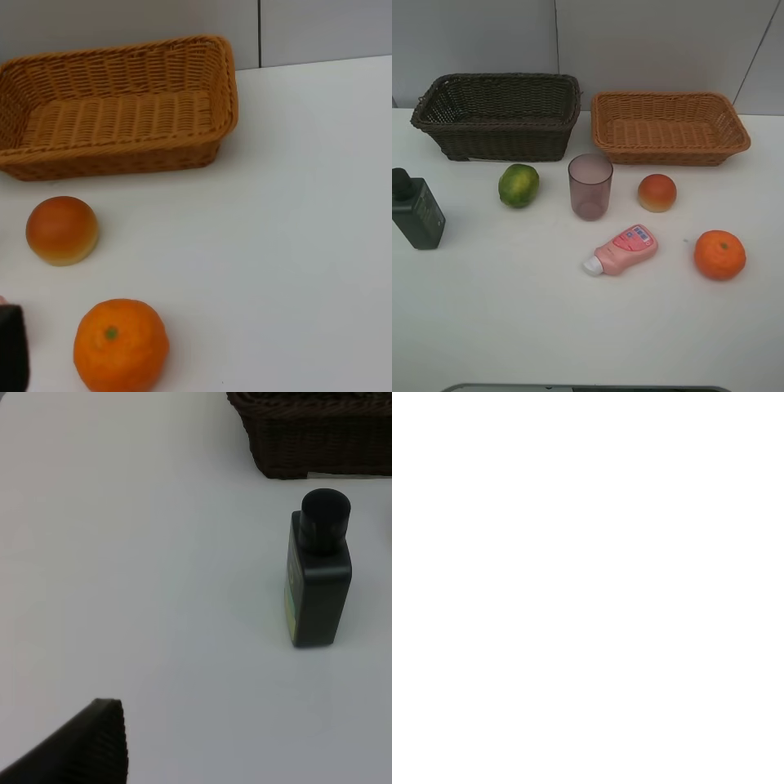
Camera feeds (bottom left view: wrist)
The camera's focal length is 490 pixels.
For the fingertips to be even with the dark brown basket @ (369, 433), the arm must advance 0.392 m.
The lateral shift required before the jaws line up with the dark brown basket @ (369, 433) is 0.104 m right.
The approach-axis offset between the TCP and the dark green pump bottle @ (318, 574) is 0.209 m.
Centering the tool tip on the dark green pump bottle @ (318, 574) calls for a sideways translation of 0.038 m right.
